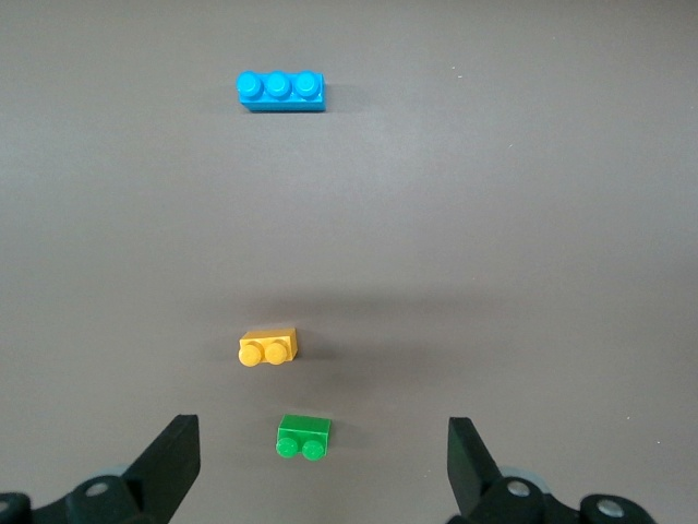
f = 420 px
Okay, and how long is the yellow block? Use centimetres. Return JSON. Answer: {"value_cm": 6.8}
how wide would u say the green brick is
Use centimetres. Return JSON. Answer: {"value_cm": 6.2}
